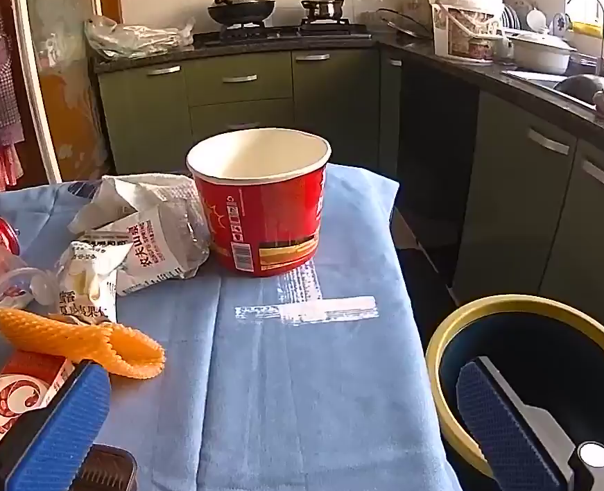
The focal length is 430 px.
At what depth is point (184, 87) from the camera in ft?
5.742

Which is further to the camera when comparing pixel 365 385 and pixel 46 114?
pixel 46 114

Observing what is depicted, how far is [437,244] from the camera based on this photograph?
145.0cm

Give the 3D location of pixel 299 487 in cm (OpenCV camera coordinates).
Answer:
(0.0, 14.2, 22.3)

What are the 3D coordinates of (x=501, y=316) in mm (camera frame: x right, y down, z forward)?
(216, 76, 424)

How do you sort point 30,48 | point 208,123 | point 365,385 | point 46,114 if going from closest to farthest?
point 365,385
point 30,48
point 46,114
point 208,123

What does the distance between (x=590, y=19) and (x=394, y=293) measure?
1.442 metres

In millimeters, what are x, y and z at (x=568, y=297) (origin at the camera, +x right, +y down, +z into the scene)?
(541, 104, 741)

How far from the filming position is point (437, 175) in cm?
137.9

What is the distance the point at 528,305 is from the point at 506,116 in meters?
0.654

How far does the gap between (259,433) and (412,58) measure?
147.2 centimetres

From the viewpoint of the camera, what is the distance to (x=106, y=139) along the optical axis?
1.853 meters

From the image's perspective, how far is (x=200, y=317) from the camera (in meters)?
0.354

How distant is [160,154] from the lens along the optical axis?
1.908 m

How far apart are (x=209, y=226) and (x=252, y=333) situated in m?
0.113

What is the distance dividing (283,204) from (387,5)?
2.272 metres

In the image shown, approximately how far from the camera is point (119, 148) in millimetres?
1861

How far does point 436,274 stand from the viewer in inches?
58.74

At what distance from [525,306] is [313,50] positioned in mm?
1623

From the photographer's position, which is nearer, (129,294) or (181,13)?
(129,294)

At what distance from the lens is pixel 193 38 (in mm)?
1982

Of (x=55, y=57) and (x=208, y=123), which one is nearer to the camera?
(x=55, y=57)

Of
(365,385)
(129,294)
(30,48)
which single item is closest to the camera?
(365,385)
